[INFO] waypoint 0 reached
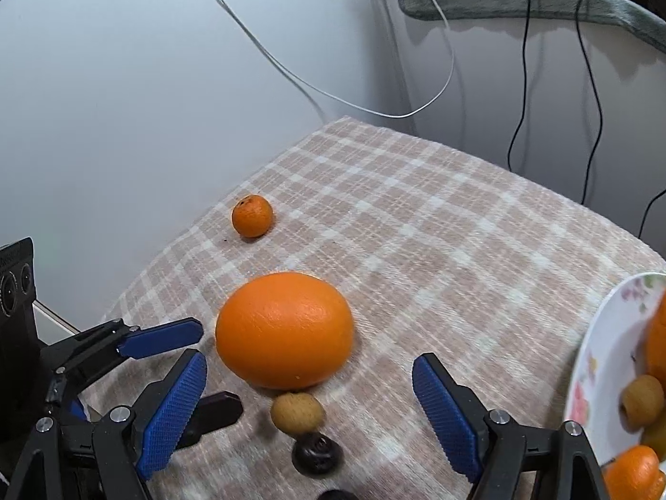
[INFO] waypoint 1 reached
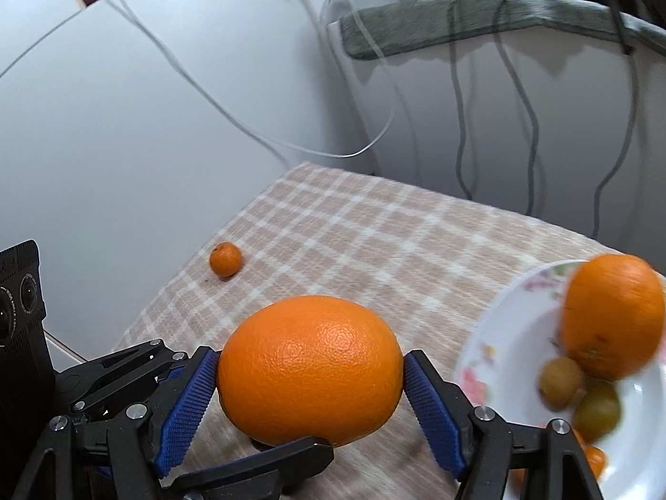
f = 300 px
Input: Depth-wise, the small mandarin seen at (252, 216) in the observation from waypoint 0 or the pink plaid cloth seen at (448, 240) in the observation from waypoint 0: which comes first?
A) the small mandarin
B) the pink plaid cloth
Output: B) the pink plaid cloth
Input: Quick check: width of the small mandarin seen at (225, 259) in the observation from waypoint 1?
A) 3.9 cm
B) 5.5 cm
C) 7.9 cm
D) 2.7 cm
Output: A) 3.9 cm
